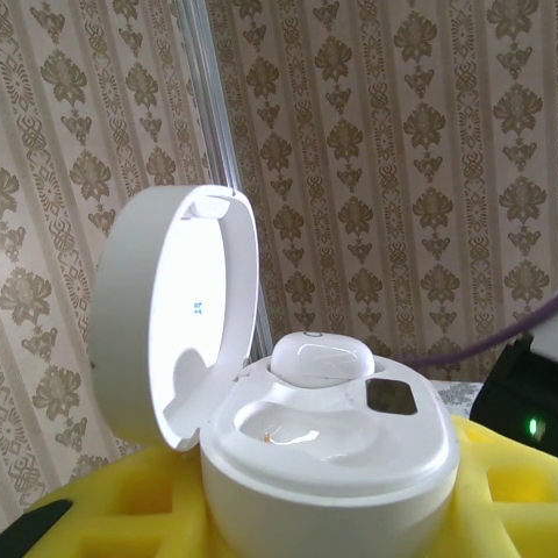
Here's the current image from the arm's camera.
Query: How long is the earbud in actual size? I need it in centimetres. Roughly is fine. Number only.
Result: 2
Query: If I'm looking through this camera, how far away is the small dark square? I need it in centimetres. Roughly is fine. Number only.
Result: 8
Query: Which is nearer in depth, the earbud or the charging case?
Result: charging case
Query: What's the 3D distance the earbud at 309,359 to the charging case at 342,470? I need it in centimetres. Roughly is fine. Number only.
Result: 3
